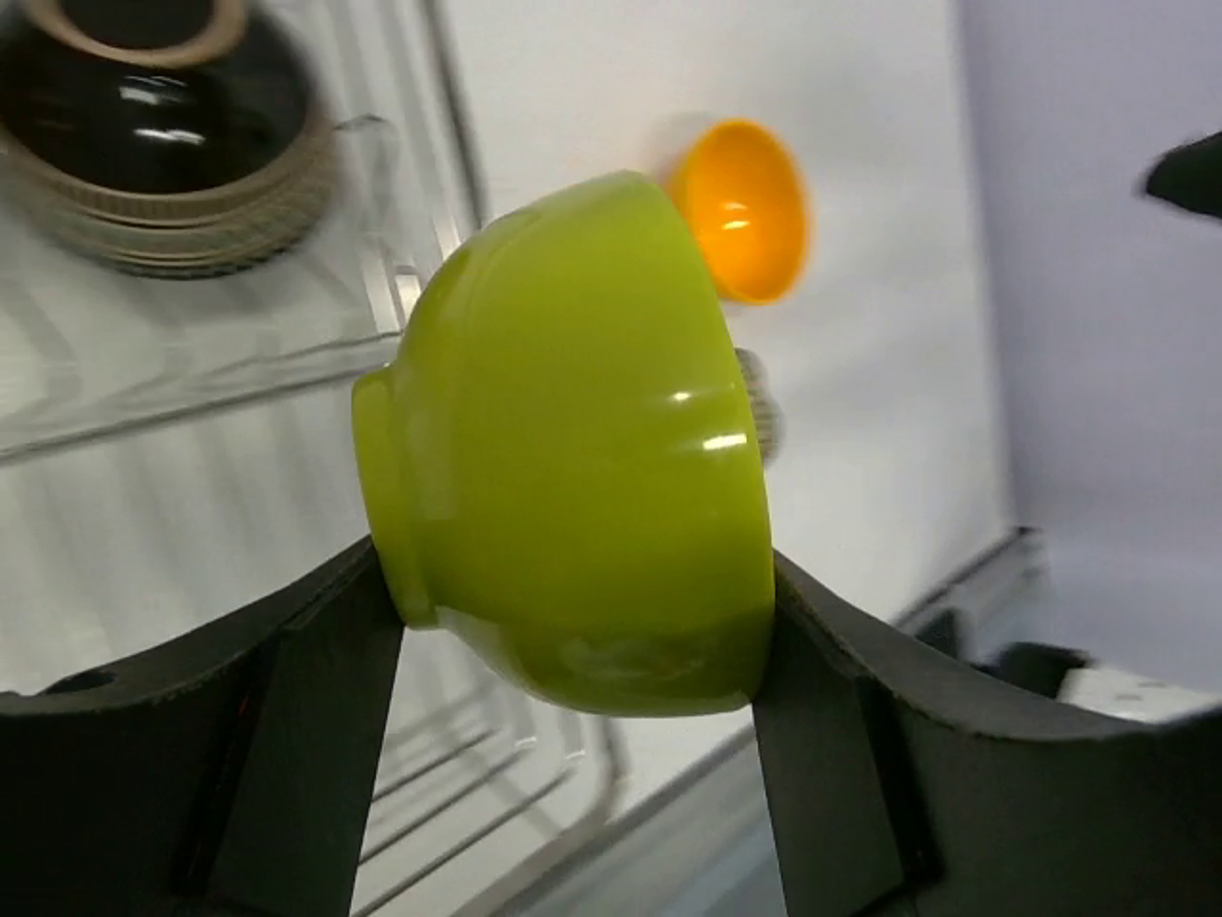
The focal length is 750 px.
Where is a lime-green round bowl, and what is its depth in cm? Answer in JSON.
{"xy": [558, 453], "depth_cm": 10.8}
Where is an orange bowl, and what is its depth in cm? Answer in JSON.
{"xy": [736, 186], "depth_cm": 47.9}
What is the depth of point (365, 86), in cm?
36.2
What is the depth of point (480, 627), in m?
0.121
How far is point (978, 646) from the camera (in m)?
0.757
